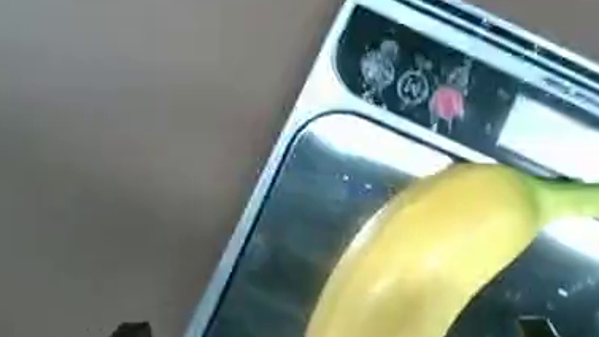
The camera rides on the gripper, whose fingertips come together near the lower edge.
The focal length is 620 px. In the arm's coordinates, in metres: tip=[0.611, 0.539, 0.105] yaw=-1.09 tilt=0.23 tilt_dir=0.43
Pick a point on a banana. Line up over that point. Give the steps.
Banana: at (405, 277)
Going straight down, the gripper lands at: (345, 300)
Offset right in the picture ~ 0.018 m
Offset up in the picture ~ 0.007 m
Picture right, in the arm's axes = (cos(yaw), sin(yaw)) = (cos(-1.09), sin(-1.09)) = (0.462, -0.887)
Picture up, in the arm's axes = (-sin(yaw), cos(yaw)) = (0.887, 0.462)
Move = offset right * picture right + offset up * picture up = 0.018 * (0.462, -0.887) + 0.007 * (0.887, 0.462) = (0.015, -0.013) m
Target = tip + move = (0.611, 0.539) + (0.015, -0.013) = (0.626, 0.526) m
Distance to move = sqrt(0.015**2 + (-0.013)**2) = 0.01985 m
Lined up to begin with (within 0.02 m)? 0.01985 < 0.02, so yes
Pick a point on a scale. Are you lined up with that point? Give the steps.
Scale: at (423, 83)
Going straight down, the gripper lands at: (345, 300)
Offset right in the picture ~ 0.029 m
Offset up in the picture ~ 0.072 m
Picture right, in the arm's axes = (cos(yaw), sin(yaw)) = (cos(-1.09), sin(-1.09)) = (0.462, -0.887)
Picture up, in the arm's axes = (-sin(yaw), cos(yaw)) = (0.887, 0.462)
Move = offset right * picture right + offset up * picture up = 0.029 * (0.462, -0.887) + 0.072 * (0.887, 0.462) = (0.077, 0.008) m
Target = tip + move = (0.611, 0.539) + (0.077, 0.008) = (0.688, 0.547) m
Distance to move = sqrt(0.077**2 + 0.008**2) = 0.077 m
Lined up (within 0.02 m)? 0.077 >= 0.02, so no
